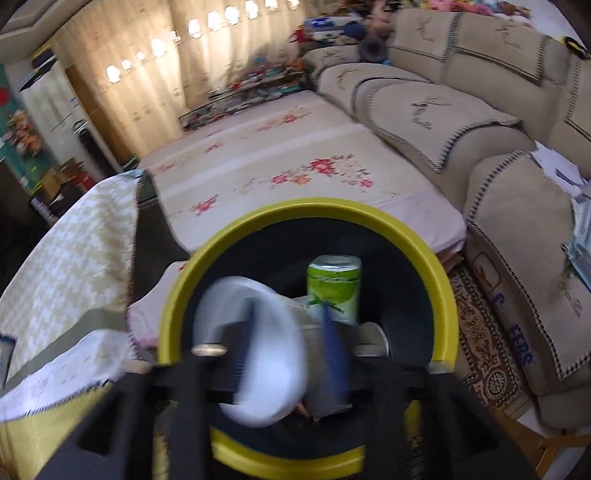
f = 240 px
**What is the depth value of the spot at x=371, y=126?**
Around 1.147 m.

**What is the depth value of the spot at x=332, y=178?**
Around 1.014 m.

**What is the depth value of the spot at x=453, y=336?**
Around 0.122 m.

